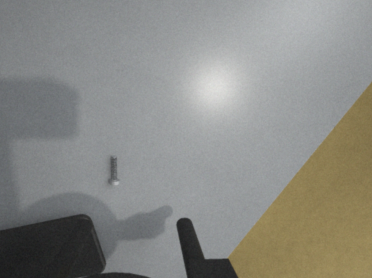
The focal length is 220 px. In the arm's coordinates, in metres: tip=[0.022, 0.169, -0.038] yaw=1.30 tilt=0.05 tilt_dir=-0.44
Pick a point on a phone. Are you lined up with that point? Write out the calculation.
Phone: pixel (19, 246)
Spot straight below the gripper: (138, 203)
Gap right in the image ≈ -0.120 m
Gap up in the image ≈ -0.044 m
Image right, in the arm's axes = (cos(yaw), sin(yaw)) = (cos(1.30), sin(1.30)) = (0.267, 0.964)
Image up, in the arm's axes = (-sin(yaw), cos(yaw)) = (-0.964, 0.267)
Move = gap right × image right + gap up × image up = -0.120 × (0.267, 0.964) + (-0.044) × (-0.964, 0.267) = (0.010, -0.127) m
New position = tip + move = (0.022, 0.169) + (0.010, -0.127) = (0.032, 0.042) m
Length of the move = √(0.010² + (-0.127)²) = 0.127 m
Lined up (within 0.02 m)? 0.127 ≥ 0.02, so no
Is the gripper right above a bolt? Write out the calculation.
Bolt: pixel (114, 165)
Spot straight below the gripper: (138, 203)
Gap right in the image ≈ -0.021 m
Gap up in the image ≈ 0.042 m
Image right, in the arm's axes = (cos(yaw), sin(yaw)) = (cos(1.30), sin(1.30)) = (0.267, 0.964)
Image up, in the arm's axes = (-sin(yaw), cos(yaw)) = (-0.964, 0.267)
Move = gap right × image right + gap up × image up = -0.021 × (0.267, 0.964) + 0.042 × (-0.964, 0.267) = (-0.046, -0.009) m
New position = tip + move = (0.022, 0.169) + (-0.046, -0.009) = (-0.024, 0.160) m
Length of the move = √((-0.046)² + (-0.009)²) = 0.047 m
Lined up (within 0.02 m)? 0.047 ≥ 0.02, so no
